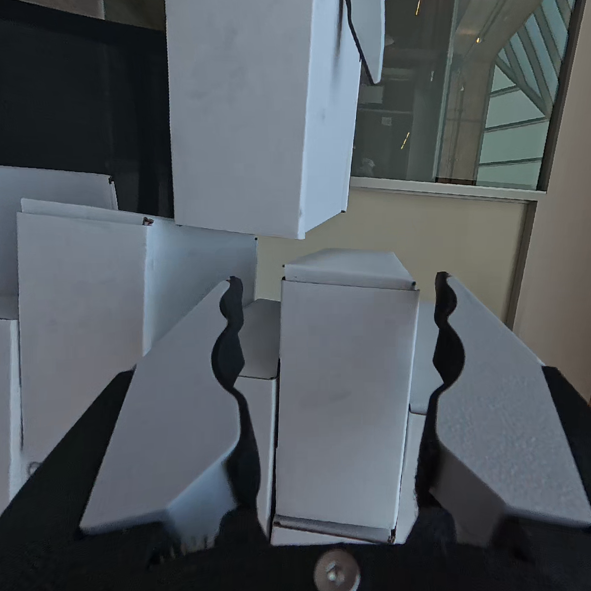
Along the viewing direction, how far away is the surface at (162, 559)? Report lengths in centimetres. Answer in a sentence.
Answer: The z-distance from the camera to the surface at (162, 559) is 6.2 cm.
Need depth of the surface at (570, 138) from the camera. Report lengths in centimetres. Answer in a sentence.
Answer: The camera sees the surface at (570, 138) at a depth of 178.7 cm.
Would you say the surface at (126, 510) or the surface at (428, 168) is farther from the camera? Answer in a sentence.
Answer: Ranking the surface at (126, 510) and the surface at (428, 168) by depth, the farther comes out as the surface at (428, 168).
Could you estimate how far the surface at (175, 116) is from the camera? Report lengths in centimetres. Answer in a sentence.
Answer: The estimated depth of the surface at (175, 116) from the camera is 15.1 cm.
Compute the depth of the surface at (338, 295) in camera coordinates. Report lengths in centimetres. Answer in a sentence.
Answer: The distance between the lens and the surface at (338, 295) is 14.3 cm.
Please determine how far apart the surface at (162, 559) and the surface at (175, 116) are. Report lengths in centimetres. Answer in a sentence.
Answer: The straight-line distance between the surface at (162, 559) and the surface at (175, 116) is 14.1 cm.
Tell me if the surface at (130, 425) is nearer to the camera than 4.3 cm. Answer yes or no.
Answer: No.
